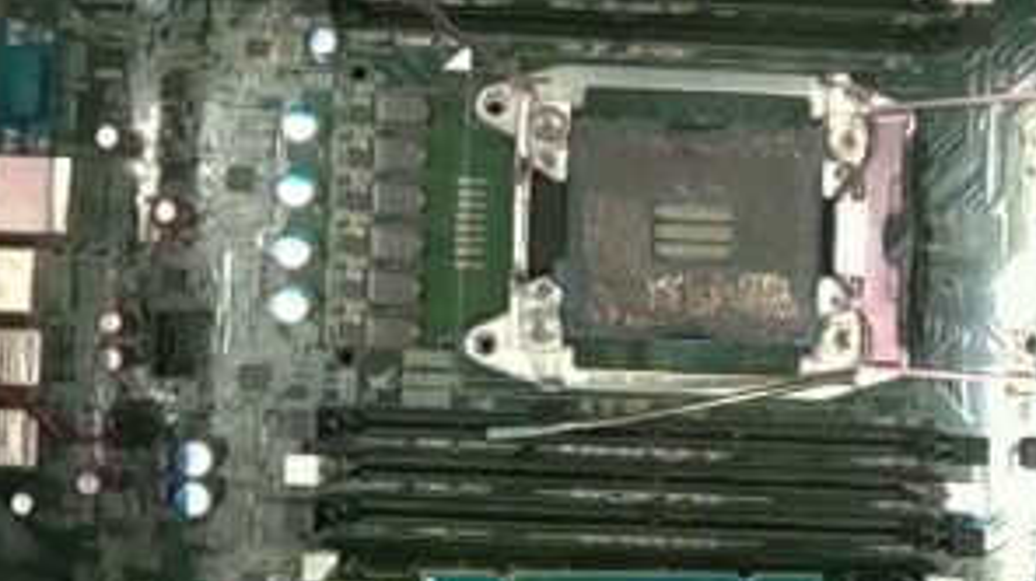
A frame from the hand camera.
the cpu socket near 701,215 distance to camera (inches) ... 13
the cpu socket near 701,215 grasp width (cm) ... 9
